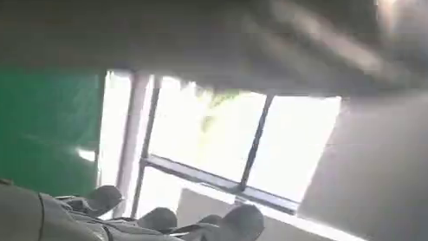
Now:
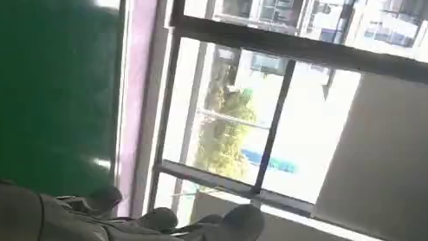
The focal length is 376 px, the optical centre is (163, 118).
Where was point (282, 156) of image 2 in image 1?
[267, 154]
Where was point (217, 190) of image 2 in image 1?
[202, 185]
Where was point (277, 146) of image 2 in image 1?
[263, 145]
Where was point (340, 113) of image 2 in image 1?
[326, 113]
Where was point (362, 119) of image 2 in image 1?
[348, 120]
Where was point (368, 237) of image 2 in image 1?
[350, 236]
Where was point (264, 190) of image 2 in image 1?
[249, 187]
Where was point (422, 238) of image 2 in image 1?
[402, 239]
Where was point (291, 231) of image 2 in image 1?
[275, 230]
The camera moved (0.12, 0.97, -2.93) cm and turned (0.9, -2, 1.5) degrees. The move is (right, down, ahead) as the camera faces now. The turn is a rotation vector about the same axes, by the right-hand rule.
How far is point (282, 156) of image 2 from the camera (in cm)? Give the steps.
Match in image 1: (267, 154)
Lens distortion: small
With the camera's turn undone = (267, 154) rotated by (-0.9, 2, -1.5) degrees = (282, 157)
Shift in y = 157 - 156 = 1 px, too small to triangulate
Estimated depth ≈ 258.6 cm
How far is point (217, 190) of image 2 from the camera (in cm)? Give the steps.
Match in image 1: (202, 185)
Lens distortion: small
With the camera's turn undone = (202, 185) rotated by (-0.9, 2, -1.5) degrees = (217, 190)
Shift in x = 217 - 217 = 0 px, too small to triangulate
Estimated depth ≈ 274.3 cm
